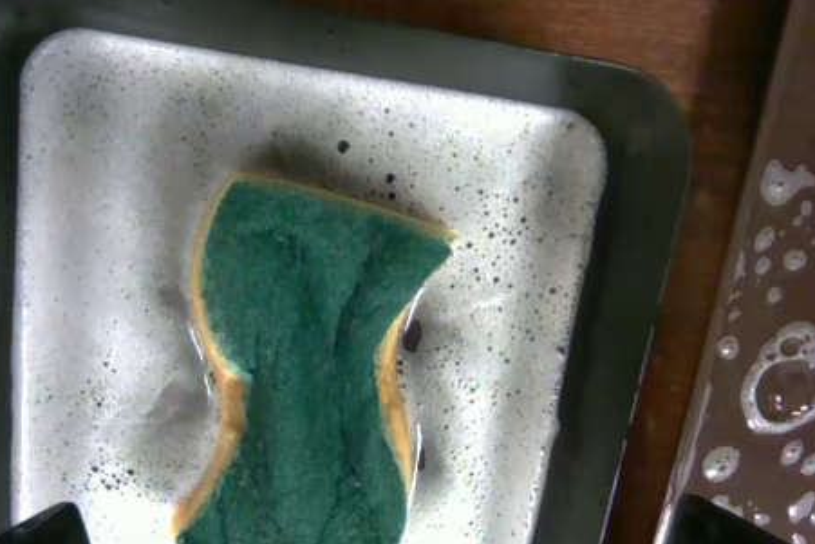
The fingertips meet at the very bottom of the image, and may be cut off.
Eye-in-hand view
fingertips to the wet plate at (x=150, y=116), full move in tool frame pls
Give it in inches. Reply in plain English.
2.6 inches left, 2.0 inches up and 4.2 inches forward, relative to the hand.
Lateral offset, tool tip to the green sponge at (x=315, y=262) (inches)? Tell me briefly.
Around 0.7 inches left.
In the tool frame, what's the up-or-down component of the offset to the green sponge at (x=315, y=262) from the tool axis (inches)? Tell me briefly.
About 0.7 inches up.
